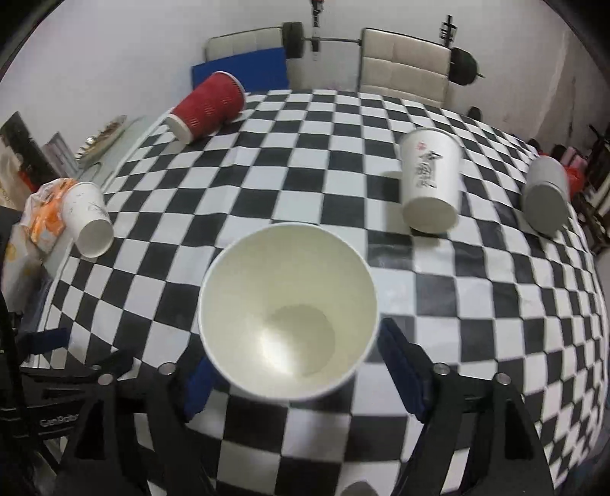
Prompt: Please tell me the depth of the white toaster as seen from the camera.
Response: This photo doesn't show any white toaster.

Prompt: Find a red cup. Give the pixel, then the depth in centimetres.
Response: x=208, y=108, 27.9 centimetres

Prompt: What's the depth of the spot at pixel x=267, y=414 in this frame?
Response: 14.0 centimetres

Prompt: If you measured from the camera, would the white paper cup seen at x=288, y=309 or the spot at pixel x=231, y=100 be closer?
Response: The white paper cup seen at x=288, y=309

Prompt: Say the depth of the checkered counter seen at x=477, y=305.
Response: 16.8 centimetres

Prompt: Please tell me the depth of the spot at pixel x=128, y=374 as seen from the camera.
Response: 14.9 centimetres

